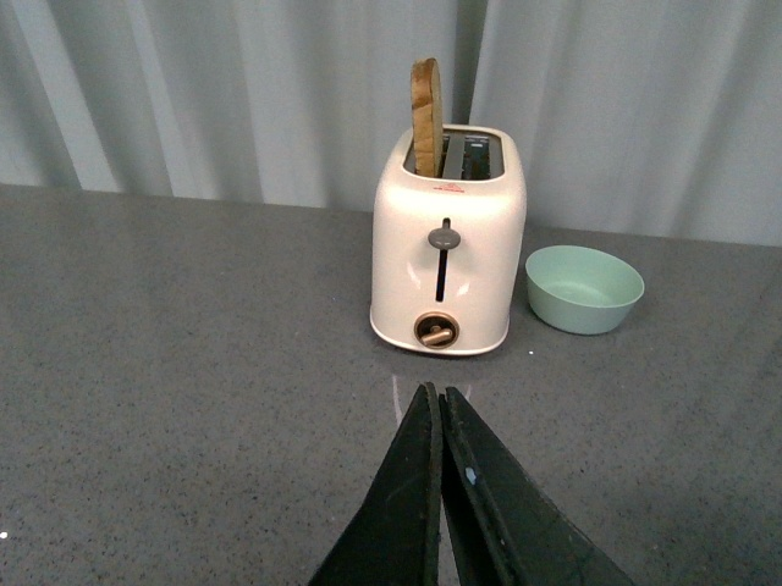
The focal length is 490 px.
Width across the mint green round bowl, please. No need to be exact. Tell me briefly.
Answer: 0.12 m wide.
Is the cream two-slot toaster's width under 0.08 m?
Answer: no
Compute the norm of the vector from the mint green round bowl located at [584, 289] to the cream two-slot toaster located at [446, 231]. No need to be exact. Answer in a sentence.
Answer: It comes to 0.27 m.
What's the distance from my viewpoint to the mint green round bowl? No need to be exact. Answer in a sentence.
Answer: It's about 0.55 m away.
